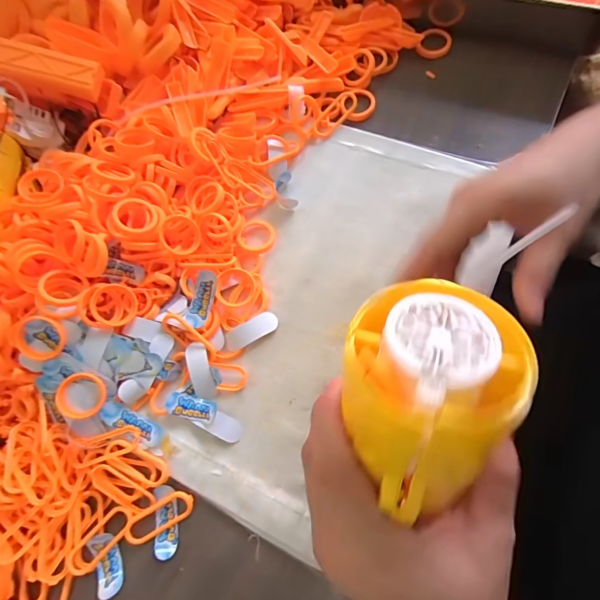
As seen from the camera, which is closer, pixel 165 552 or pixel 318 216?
pixel 165 552

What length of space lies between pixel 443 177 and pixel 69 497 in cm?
40.1

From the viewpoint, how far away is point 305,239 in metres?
0.328

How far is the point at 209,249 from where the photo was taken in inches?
12.76

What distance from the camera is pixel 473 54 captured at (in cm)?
37.0

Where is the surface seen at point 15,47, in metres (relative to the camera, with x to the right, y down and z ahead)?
(-0.251, -0.222, 0.323)

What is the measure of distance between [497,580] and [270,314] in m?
0.217

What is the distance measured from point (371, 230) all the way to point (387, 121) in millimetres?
120

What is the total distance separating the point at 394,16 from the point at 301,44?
0.097m

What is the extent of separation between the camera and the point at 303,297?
31.2 centimetres

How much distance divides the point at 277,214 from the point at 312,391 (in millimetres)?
163

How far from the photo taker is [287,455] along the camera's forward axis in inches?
10.95

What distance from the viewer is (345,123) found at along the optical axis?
0.363 meters

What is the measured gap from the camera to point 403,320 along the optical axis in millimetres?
120

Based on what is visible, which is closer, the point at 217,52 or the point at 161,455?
the point at 161,455

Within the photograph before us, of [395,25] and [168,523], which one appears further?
[395,25]

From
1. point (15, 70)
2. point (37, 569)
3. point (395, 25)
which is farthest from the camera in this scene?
point (395, 25)

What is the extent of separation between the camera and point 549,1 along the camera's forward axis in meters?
0.305

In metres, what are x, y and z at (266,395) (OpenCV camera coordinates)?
(-0.027, 0.076, 0.292)

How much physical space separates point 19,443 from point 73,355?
82 mm

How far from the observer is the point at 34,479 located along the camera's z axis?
28.2 centimetres

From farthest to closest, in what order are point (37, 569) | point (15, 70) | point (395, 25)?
point (395, 25), point (15, 70), point (37, 569)

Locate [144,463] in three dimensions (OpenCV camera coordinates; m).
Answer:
(-0.122, 0.128, 0.287)
